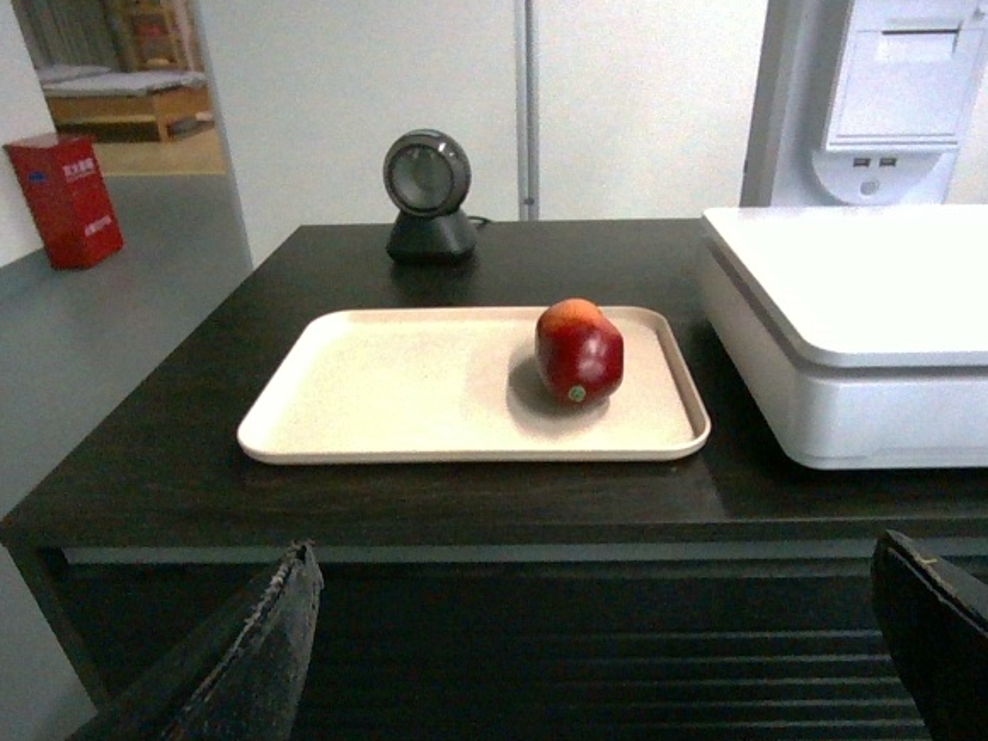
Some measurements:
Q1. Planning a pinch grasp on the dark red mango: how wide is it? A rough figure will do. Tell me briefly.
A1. About 6 centimeters across.

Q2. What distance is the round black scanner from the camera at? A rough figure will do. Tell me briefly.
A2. Somewhere near 72 centimeters.

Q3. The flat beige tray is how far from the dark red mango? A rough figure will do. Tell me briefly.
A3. Roughly 14 centimeters.

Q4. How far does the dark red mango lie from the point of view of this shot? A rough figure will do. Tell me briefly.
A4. Depth: 44 centimeters.

